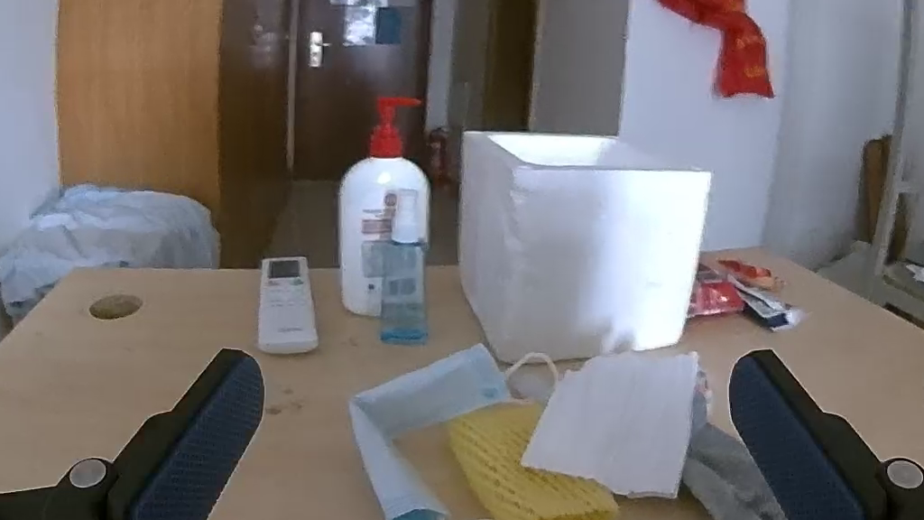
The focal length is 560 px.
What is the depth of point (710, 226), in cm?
197.1
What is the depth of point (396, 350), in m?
0.443
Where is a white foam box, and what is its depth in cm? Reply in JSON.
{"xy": [578, 233], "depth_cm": 41.3}
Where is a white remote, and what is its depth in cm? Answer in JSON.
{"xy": [288, 314], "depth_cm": 44.8}
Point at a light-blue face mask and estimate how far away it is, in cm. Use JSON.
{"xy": [468, 380], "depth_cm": 32.2}
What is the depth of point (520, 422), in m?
0.325
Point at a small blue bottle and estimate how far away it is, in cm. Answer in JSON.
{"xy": [402, 282], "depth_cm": 44.8}
